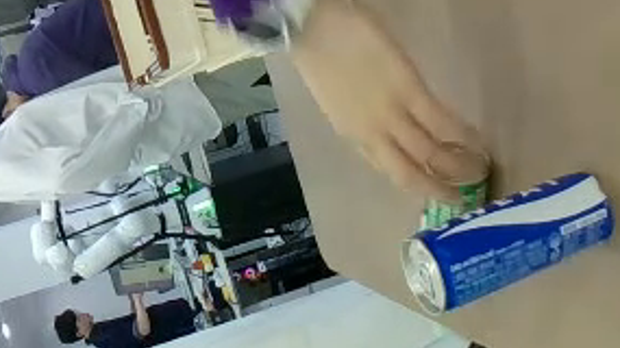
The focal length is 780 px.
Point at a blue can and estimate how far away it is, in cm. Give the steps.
Pixel: (518, 235)
Edge pixels: (407, 282), (606, 200)
Size in the image = sqrt((606 - 407)**2 + (282 - 200)**2) = 215 px
Actual size ~ 14.0 cm
Distance = focal length * actual size / size in the image = 780 * 14.0 / 215 = 50.8 cm
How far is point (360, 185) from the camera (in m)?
0.925
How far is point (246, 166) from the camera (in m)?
3.431
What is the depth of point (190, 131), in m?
2.075
